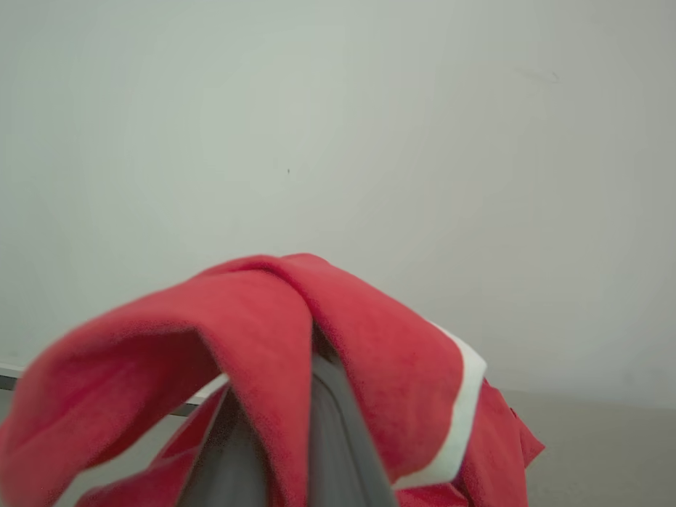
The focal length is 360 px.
Estimate how far point column 104, row 77 lies from point column 175, row 128 in the physical scene.
1: 9.2in
2: 5.7in
Answer: 2: 5.7in
Distance from point column 78, row 49 to point column 495, row 267?
1: 3.2in
2: 7.0in
3: 15.3in
4: 33.5in
Answer: 4: 33.5in
From where this photo was taken, how far away is point column 495, row 267?
1: 28.8in
2: 60.0in
Answer: 1: 28.8in
For my depth test, please say which of point column 480, row 60 and point column 608, row 241 is the farther object.
1: point column 480, row 60
2: point column 608, row 241
Answer: 2: point column 608, row 241
